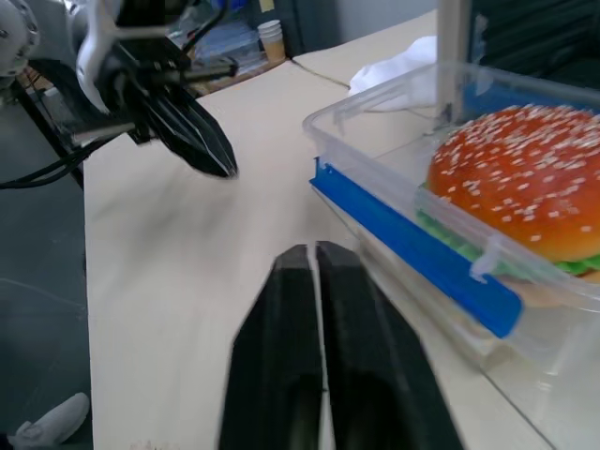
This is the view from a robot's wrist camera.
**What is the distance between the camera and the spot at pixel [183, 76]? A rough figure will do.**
0.24 m

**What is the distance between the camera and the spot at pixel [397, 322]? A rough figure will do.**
0.07 m

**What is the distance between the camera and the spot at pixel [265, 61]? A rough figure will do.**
1.09 m

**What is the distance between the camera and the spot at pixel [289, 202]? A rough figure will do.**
0.34 m

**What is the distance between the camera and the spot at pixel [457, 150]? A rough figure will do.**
0.19 m

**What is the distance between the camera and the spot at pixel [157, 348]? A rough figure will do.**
0.25 m

